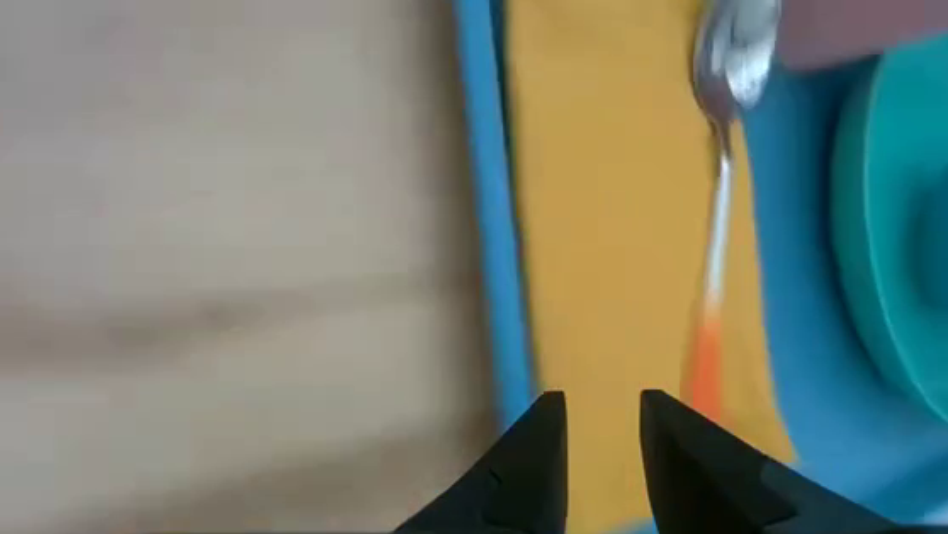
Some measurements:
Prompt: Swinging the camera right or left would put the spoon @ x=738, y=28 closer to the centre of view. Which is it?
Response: right

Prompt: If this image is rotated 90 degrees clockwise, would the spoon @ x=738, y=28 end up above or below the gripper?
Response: below

